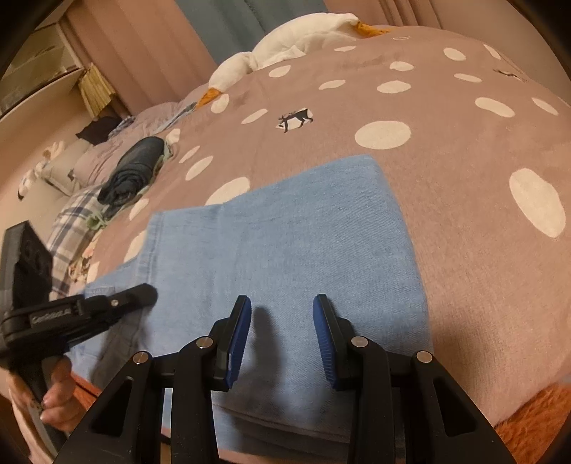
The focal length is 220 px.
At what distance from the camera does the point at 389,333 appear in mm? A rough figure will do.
approximately 95mm

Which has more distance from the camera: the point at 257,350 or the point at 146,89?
the point at 146,89

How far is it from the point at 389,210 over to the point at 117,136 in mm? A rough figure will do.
approximately 1374mm

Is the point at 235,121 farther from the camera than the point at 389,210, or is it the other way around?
the point at 235,121

